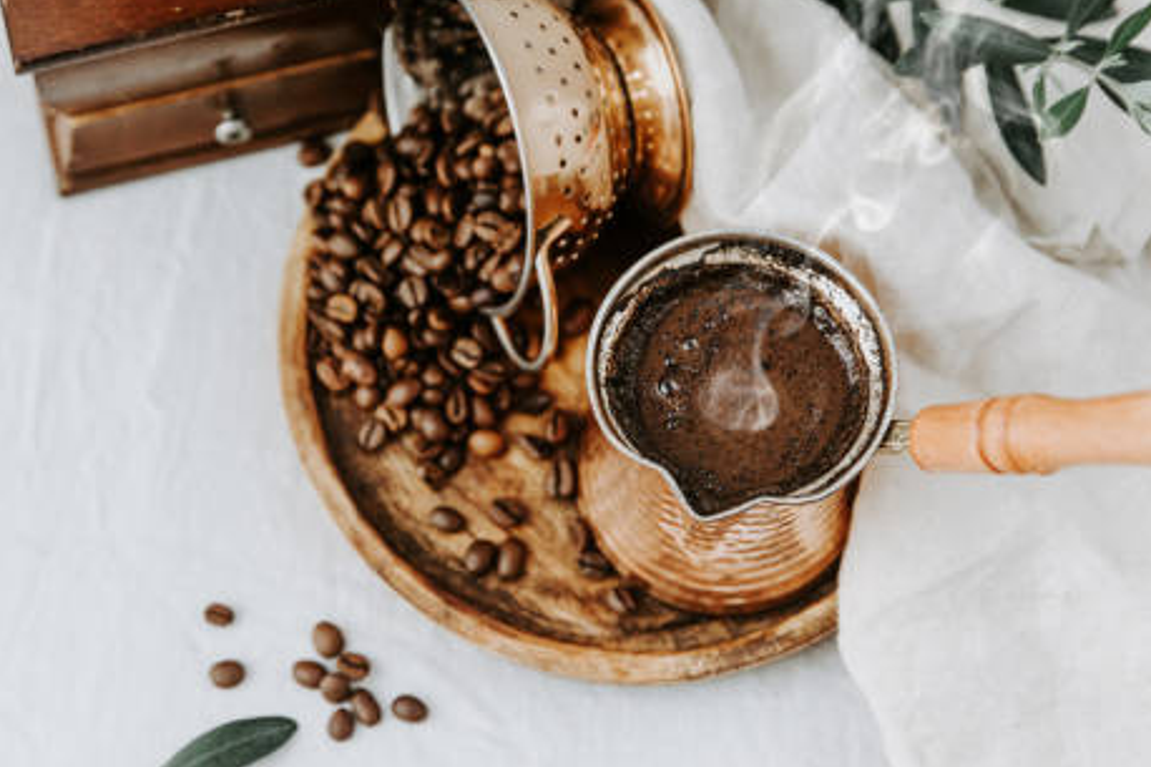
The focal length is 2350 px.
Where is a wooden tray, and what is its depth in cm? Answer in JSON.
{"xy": [551, 577], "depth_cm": 68.9}
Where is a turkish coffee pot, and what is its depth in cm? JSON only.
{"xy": [818, 509], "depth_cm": 64.3}
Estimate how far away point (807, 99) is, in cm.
67.1
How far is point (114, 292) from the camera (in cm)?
72.7
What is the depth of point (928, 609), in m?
0.655
